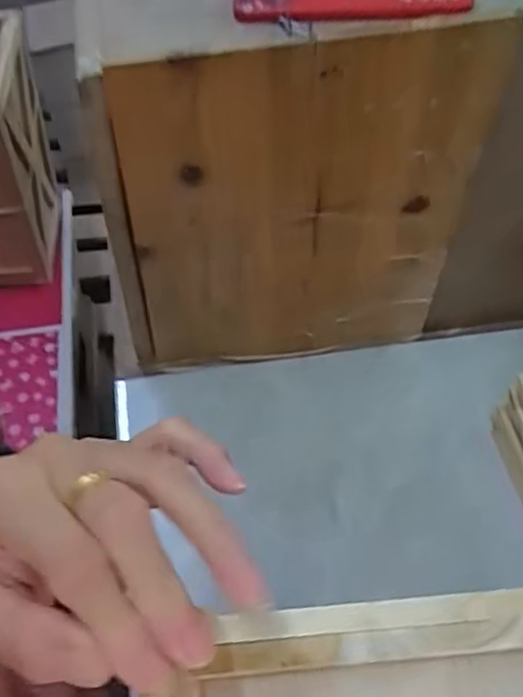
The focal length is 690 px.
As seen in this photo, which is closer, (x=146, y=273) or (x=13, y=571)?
(x=13, y=571)

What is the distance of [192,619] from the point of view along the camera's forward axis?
0.717 ft

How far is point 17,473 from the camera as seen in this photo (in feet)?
0.78

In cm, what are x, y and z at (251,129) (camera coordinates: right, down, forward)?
(-0.8, -16.0, 49.4)

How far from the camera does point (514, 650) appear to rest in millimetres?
258

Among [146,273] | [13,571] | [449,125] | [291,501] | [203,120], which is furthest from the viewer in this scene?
[291,501]

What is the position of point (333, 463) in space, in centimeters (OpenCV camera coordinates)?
(6.7, 11.1, 68.9)

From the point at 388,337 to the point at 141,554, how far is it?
56.9 cm

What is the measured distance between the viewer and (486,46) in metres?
0.48

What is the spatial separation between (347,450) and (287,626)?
44.9cm

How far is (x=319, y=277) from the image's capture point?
65.0 centimetres

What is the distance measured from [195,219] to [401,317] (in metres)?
0.27

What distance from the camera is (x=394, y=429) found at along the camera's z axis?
2.299 feet

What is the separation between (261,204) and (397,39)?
0.16 m

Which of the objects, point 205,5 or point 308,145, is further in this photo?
point 205,5

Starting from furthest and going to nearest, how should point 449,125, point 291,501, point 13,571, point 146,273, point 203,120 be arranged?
point 291,501 → point 146,273 → point 449,125 → point 203,120 → point 13,571

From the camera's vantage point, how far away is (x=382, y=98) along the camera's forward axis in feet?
1.62

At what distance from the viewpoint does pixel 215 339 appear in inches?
27.33

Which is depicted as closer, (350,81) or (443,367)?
(350,81)

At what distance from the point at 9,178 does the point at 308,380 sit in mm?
534

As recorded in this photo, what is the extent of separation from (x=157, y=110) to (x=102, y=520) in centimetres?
32.8

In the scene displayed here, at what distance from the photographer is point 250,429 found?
0.69m

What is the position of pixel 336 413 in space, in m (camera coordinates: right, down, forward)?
(0.073, 0.064, 0.709)
